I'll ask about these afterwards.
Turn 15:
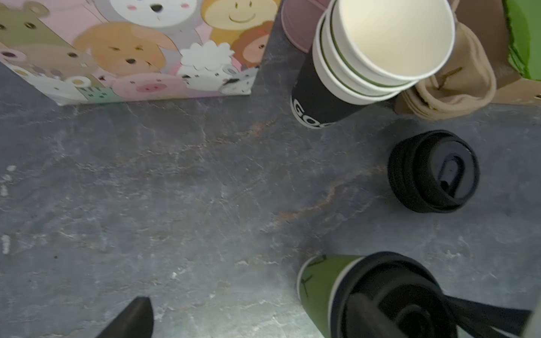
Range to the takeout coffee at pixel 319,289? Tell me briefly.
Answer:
Somewhere near 0.210 m.
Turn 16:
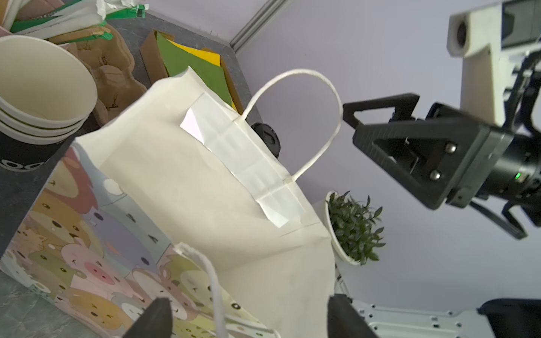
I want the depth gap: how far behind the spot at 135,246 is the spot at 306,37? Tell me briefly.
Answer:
About 0.640 m.
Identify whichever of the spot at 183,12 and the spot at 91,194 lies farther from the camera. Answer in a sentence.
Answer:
The spot at 183,12 is the farther one.
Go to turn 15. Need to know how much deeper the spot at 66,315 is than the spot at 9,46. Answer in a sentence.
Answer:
The spot at 66,315 is 0.064 m farther back.
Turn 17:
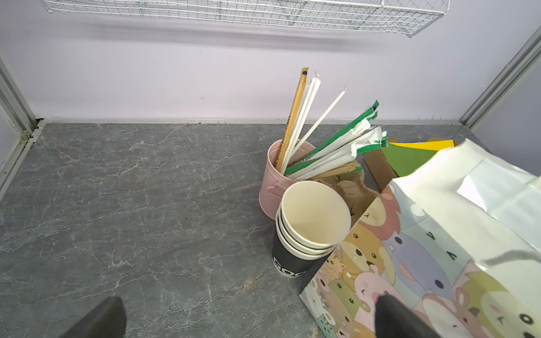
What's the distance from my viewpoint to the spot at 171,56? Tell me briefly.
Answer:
Estimated at 0.518 m.
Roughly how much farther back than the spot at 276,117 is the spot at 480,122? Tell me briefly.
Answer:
By about 0.129 m.
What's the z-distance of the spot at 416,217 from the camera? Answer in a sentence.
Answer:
I'd say 0.195 m.
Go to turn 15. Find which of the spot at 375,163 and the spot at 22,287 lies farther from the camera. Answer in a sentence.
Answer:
I think the spot at 375,163.
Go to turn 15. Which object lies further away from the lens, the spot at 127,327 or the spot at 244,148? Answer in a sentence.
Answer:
The spot at 244,148 is further.
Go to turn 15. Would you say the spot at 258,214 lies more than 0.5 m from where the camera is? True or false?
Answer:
false
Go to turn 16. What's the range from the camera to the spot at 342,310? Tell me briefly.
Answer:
0.087 m.
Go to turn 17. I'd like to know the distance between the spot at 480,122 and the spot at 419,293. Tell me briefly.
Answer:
Best guess: 0.813 m.
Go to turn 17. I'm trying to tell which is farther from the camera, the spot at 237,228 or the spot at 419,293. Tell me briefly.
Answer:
The spot at 237,228, by depth.
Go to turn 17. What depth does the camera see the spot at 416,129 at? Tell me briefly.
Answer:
0.747 m.
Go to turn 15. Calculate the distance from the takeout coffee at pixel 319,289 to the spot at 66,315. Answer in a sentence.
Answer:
The distance is about 0.237 m.
